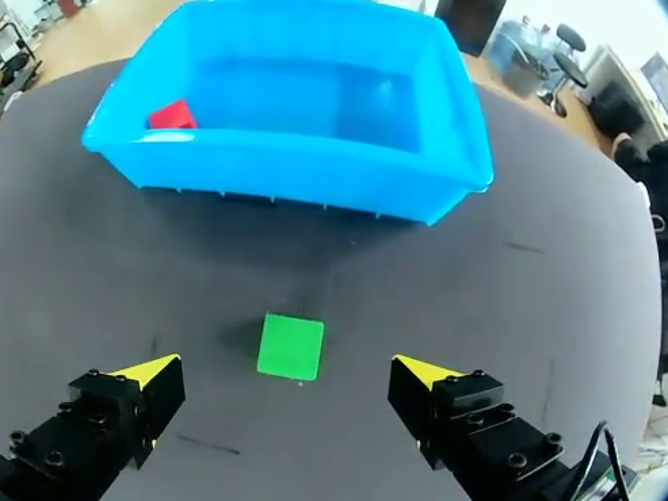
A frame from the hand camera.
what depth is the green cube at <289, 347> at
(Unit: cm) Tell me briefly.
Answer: The green cube at <289, 347> lies at roughly 13.4 cm from the camera.
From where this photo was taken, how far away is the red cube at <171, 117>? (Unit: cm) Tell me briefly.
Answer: The range from the camera to the red cube at <171, 117> is 16.1 cm.
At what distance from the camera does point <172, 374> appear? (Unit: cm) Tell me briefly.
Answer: Point <172, 374> is at a depth of 8.3 cm.
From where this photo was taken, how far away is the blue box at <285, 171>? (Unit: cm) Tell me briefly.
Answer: In camera coordinates, the blue box at <285, 171> has a depth of 14.4 cm.
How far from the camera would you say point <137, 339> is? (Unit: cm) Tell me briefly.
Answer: Along the camera's viewing axis, point <137, 339> is 14.7 cm out.
